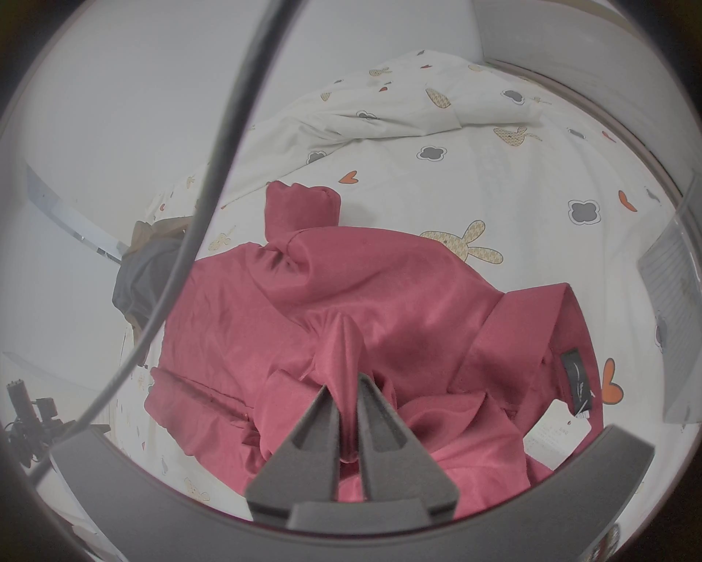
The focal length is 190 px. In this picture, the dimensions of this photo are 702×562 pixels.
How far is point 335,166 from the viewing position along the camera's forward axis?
324 millimetres

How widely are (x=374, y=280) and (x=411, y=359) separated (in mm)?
70

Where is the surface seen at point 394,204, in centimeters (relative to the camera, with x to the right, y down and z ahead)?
(5.7, -9.7, 22.9)

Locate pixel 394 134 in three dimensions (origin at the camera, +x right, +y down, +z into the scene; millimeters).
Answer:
(80, -264, 285)

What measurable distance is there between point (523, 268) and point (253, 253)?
31.1cm

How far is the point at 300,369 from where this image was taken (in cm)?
16.8

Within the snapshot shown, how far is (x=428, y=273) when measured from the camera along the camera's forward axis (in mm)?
133

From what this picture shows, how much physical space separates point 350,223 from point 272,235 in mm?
103

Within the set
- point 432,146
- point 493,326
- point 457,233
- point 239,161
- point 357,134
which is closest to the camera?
point 493,326

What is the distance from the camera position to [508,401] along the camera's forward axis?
9.4cm

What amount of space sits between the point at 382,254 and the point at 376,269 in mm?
13

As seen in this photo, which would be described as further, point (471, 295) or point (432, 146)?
point (432, 146)

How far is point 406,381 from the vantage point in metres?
0.138

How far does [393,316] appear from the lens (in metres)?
0.149

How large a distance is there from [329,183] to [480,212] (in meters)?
0.237

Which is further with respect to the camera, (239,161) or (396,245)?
(239,161)

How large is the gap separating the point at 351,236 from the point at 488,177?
0.209 metres

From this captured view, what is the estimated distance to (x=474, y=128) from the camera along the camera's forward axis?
23.6 centimetres

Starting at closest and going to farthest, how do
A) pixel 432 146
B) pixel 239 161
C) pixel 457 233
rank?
pixel 457 233 < pixel 432 146 < pixel 239 161

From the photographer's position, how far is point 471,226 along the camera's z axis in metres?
0.178

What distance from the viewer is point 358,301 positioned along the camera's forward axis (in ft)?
0.544

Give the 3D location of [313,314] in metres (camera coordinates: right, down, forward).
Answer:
(-0.038, 0.034, 0.190)

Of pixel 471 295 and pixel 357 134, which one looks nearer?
pixel 471 295
